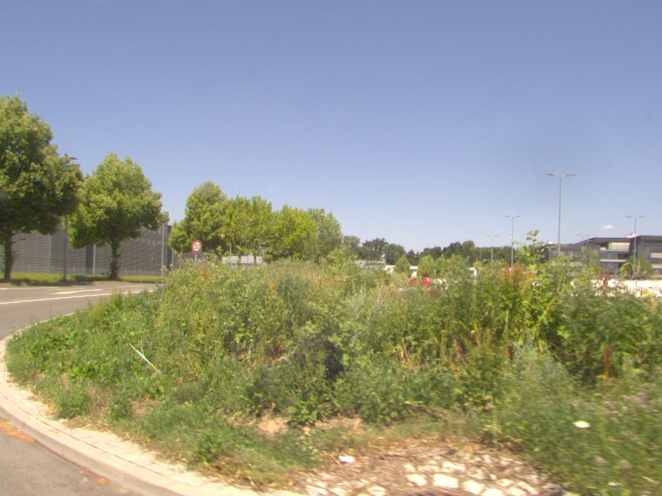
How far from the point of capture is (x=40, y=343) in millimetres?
8288

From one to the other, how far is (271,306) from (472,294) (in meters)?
3.07

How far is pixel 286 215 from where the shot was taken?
209 ft

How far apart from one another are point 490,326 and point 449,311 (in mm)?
590

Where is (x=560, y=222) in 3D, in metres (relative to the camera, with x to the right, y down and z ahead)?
(20.51, -2.10, 46.83)

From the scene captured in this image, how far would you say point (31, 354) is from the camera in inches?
309

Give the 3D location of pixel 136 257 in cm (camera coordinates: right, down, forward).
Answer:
(-2359, 108, 6244)

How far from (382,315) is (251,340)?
6.37 feet

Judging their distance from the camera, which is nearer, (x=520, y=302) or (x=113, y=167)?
(x=520, y=302)

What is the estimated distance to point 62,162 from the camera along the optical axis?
30.4 m

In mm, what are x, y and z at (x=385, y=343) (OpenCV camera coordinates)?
(783, 1320, 7370)

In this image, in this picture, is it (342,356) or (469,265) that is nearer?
(342,356)

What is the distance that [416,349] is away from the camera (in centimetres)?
744

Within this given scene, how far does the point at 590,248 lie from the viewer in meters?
8.87

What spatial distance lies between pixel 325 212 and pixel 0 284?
54112mm

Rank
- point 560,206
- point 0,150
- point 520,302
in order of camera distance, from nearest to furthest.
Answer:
point 520,302 < point 0,150 < point 560,206

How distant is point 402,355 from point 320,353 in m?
2.00

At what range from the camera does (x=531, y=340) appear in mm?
7042

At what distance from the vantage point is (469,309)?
279 inches

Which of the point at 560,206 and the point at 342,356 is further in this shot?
the point at 560,206

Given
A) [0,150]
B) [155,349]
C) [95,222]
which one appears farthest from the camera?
[95,222]

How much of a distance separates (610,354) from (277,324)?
4559 mm

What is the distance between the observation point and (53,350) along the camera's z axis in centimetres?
868
